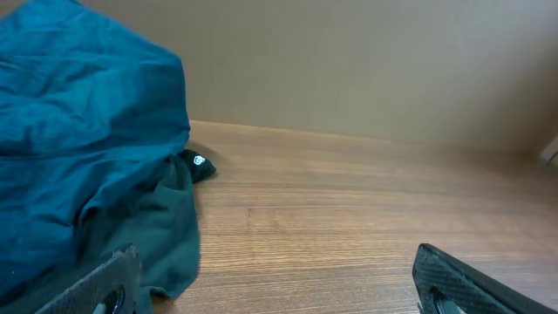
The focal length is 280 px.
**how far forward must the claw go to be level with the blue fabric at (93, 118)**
204mm

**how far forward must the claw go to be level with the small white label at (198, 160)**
315mm

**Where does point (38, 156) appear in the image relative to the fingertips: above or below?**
above

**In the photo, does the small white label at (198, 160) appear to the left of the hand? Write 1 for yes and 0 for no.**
1

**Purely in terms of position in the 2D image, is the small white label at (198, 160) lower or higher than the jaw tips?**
higher

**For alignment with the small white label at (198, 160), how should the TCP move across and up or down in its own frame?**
124mm to the left, then 121mm down

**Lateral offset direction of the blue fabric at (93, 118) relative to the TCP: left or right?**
left

